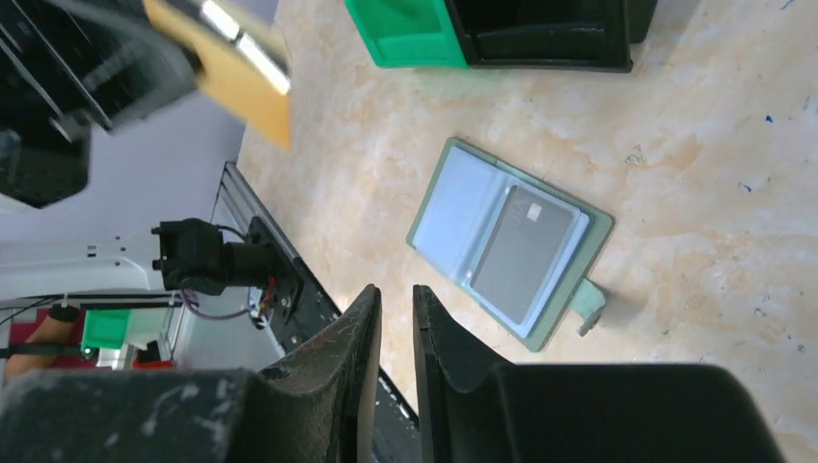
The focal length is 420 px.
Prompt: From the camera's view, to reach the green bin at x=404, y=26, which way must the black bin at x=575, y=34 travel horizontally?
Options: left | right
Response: left

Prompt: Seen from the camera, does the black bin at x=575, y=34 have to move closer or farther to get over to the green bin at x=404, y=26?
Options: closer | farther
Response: farther

